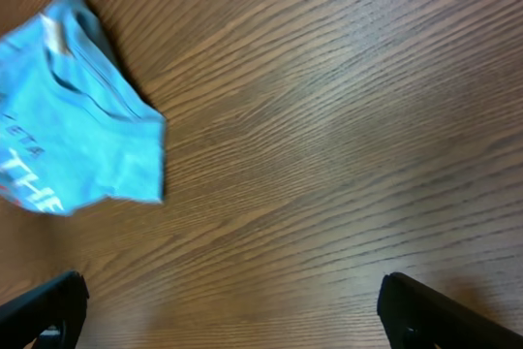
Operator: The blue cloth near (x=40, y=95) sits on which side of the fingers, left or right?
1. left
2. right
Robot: 1. left
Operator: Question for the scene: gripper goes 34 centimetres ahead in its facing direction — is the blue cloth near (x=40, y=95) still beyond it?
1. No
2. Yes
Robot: 1. No
